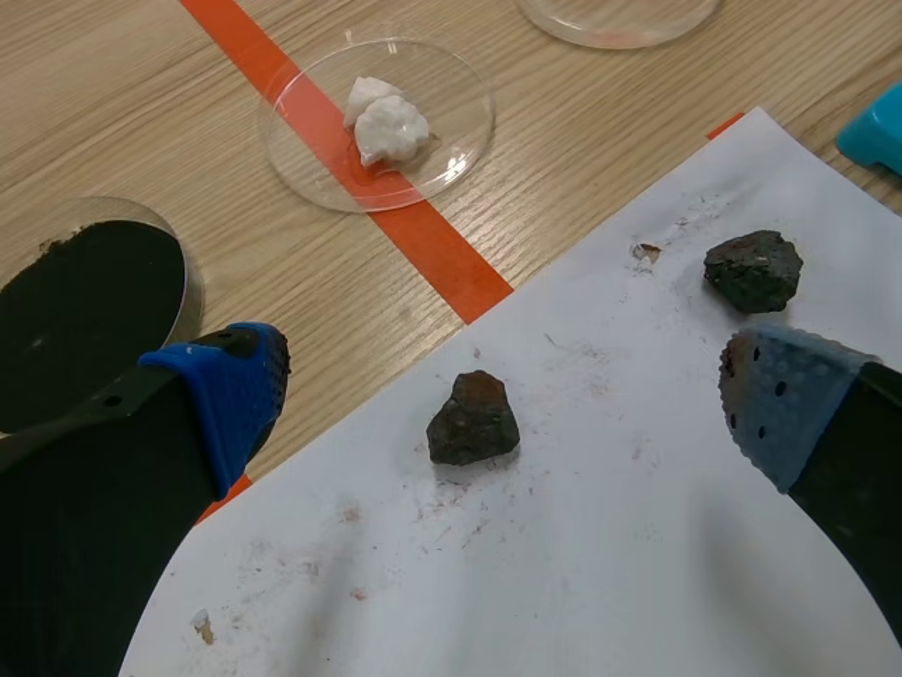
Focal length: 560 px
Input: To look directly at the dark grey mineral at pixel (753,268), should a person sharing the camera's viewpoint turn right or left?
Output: right
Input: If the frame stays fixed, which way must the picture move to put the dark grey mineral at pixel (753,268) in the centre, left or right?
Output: left
